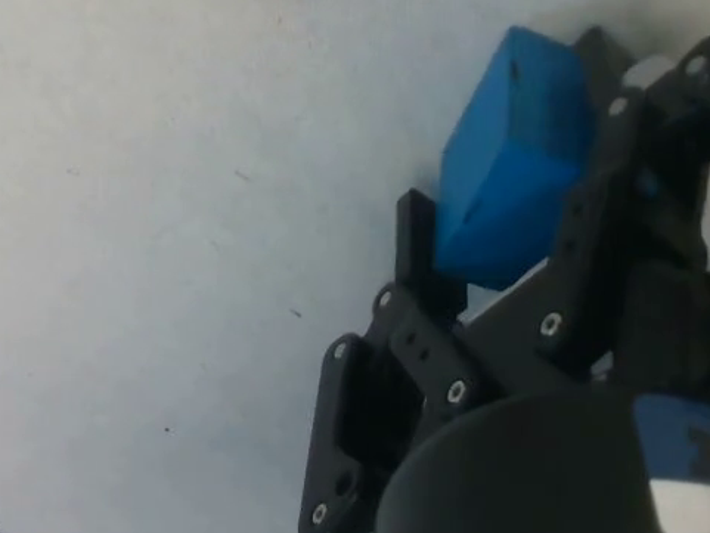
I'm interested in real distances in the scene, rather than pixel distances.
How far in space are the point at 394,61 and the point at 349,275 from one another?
0.308 ft

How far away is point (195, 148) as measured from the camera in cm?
29.0

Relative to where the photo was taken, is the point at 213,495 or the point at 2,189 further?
the point at 213,495

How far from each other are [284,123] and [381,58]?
40 mm

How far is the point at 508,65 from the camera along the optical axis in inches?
8.98

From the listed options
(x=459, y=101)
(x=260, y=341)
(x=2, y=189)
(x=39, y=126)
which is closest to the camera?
(x=459, y=101)

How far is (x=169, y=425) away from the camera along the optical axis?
16.45 inches

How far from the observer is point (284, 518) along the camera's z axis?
0.471 meters

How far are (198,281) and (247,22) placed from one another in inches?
4.59

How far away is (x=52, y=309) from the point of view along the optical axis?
0.364 meters

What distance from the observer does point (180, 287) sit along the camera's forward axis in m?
0.342

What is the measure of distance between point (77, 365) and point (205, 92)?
0.554 ft

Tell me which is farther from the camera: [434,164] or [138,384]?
[138,384]

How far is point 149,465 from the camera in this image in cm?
44.7

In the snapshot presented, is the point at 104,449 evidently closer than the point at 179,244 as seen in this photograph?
No

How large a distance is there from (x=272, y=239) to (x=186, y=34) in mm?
83

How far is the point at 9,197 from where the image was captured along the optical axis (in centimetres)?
31.9

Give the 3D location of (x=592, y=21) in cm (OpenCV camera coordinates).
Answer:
(6.3, -6.5, 23.7)

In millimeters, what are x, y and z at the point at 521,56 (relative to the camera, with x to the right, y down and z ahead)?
(43, -53, 228)

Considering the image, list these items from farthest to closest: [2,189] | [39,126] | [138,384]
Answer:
[138,384] → [2,189] → [39,126]

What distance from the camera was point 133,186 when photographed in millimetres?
307

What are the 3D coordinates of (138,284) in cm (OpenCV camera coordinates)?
(-8.2, 0.7, 34.4)

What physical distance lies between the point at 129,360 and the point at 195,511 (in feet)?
0.424
